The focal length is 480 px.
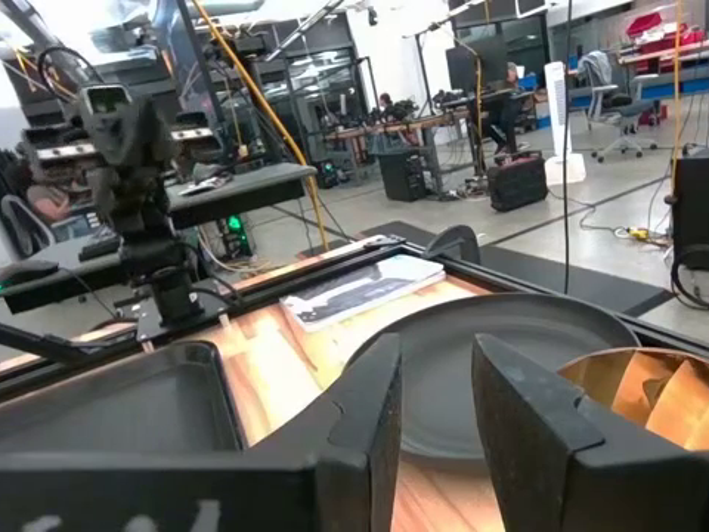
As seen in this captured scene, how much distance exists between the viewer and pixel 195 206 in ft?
3.83

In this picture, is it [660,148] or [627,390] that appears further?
[660,148]

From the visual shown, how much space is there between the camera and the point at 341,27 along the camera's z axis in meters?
5.45

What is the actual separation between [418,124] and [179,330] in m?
4.69

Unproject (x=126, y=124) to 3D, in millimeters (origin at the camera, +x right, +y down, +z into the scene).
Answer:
(-220, -137, 481)

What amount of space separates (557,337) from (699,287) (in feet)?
6.99

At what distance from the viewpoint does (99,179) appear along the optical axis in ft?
1.73

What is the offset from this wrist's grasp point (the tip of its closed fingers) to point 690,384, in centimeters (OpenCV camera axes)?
(13.2, 3.5, 9.4)

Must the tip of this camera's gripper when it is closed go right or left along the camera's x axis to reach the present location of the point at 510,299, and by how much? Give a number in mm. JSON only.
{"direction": "right", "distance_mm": 157}

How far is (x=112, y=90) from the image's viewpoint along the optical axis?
0.55 metres

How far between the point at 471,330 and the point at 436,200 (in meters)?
4.73

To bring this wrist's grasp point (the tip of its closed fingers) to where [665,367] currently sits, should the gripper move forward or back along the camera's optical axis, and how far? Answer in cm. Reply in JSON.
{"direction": "forward", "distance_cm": 10.7}

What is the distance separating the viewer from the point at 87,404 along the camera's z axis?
1.918ft

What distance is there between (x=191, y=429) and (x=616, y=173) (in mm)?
4900

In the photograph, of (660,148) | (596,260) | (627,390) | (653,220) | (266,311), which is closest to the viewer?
(627,390)

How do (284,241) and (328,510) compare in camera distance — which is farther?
(284,241)

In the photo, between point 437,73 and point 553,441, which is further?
point 437,73

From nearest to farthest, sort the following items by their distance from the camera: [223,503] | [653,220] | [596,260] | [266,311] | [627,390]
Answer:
[223,503] → [627,390] → [266,311] → [596,260] → [653,220]

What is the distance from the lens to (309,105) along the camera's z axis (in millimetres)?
5518

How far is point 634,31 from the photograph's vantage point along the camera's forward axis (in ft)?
15.23

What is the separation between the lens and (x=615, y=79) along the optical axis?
504.2 cm

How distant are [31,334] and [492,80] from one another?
4.97m

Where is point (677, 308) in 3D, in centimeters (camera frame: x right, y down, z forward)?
(143.5, 18.6, 198.1)

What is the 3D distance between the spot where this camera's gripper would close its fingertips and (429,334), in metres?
0.43

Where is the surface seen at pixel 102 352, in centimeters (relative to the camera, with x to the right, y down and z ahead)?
(-34.6, 12.0, 68.8)

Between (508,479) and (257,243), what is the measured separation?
15.231 ft

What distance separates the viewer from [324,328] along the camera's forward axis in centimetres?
62.2
